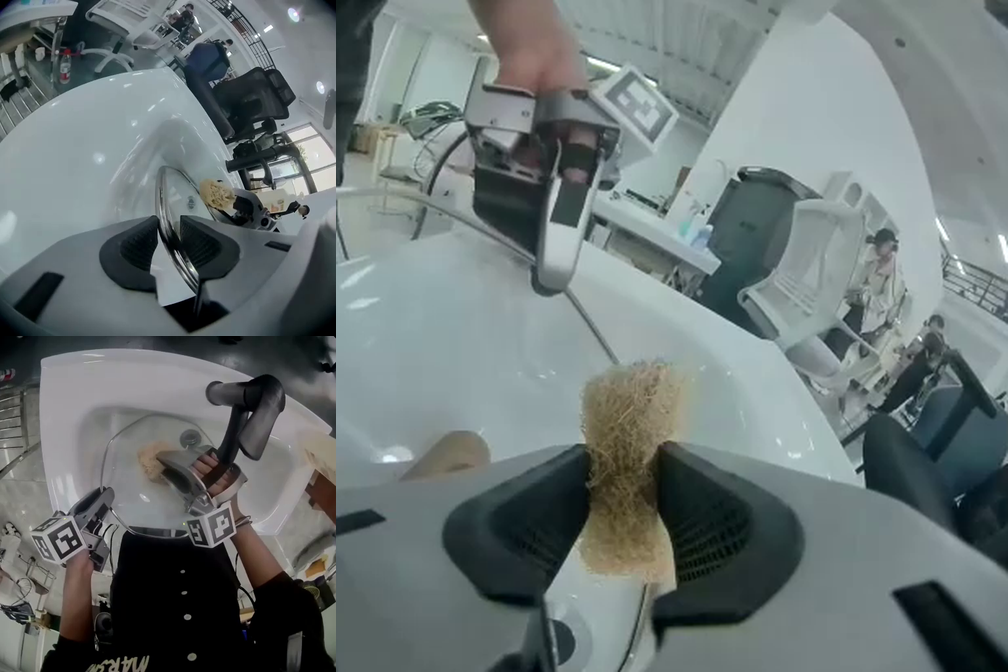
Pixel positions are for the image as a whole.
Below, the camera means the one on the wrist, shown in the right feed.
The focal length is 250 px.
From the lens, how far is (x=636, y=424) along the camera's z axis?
93mm

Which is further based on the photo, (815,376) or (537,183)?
(815,376)

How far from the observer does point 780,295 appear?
3.217 ft

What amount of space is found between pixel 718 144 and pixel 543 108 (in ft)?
5.798

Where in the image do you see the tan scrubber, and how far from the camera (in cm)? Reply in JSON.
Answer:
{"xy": [629, 431], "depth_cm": 9.2}

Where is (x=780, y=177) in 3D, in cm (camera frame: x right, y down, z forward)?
(57.0, -77.7, 108.0)

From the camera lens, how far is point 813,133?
186.5cm

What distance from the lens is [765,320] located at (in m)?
0.925

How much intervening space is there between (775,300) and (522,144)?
3.318 ft

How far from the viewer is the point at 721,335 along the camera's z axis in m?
0.310

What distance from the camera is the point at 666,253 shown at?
831 mm

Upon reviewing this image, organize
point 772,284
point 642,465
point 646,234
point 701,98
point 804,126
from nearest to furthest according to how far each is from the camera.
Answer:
point 642,465
point 646,234
point 772,284
point 804,126
point 701,98

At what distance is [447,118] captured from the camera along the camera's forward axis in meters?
0.831

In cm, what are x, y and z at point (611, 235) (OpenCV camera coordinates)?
(-21.3, -36.2, 82.5)

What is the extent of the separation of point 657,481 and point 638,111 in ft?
0.750

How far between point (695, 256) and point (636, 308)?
61.4cm

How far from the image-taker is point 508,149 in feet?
0.392

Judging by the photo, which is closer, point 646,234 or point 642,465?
point 642,465
